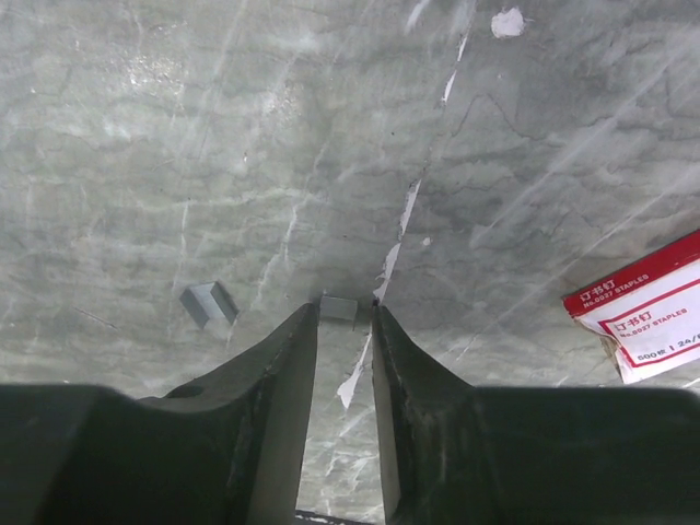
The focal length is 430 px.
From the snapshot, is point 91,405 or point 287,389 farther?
point 287,389

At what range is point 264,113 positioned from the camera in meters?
0.113

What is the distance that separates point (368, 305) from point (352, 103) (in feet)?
0.225

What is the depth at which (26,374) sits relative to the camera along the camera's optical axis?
19.0 centimetres

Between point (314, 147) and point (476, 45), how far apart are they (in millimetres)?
47

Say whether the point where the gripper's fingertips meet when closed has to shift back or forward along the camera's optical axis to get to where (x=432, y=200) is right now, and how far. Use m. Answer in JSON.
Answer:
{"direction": "back", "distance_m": 0.025}

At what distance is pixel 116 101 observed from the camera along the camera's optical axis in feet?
0.374

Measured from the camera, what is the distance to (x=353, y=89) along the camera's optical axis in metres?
0.108

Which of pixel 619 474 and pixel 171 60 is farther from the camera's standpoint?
pixel 171 60

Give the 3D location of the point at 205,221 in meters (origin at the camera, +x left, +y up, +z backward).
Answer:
(0.048, 0.012, -0.134)

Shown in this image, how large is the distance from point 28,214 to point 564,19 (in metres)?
0.164

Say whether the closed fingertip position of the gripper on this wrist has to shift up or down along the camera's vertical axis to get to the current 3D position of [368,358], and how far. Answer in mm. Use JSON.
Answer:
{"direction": "down", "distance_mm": 19}

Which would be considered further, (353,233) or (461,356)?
(461,356)

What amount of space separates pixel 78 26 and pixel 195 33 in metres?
0.029

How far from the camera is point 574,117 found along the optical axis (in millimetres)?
107

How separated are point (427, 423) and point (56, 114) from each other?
13.0cm

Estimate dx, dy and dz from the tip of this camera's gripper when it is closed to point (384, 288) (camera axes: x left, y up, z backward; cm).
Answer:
(-1.4, 0.9, 0.5)

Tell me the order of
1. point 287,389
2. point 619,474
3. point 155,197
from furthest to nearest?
point 155,197 > point 287,389 > point 619,474

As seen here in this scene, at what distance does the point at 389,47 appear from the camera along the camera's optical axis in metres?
0.101

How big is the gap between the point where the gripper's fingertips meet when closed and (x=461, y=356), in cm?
4.8

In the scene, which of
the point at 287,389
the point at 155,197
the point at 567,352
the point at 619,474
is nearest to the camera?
the point at 619,474

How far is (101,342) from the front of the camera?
17.3 centimetres

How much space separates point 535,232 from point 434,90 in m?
0.052

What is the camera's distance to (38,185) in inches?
5.17

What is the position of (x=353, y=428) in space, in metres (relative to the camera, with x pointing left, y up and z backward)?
(0.002, -0.075, -0.193)

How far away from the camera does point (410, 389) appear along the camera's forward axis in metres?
0.075

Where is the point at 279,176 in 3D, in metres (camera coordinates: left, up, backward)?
(0.022, 0.024, -0.123)
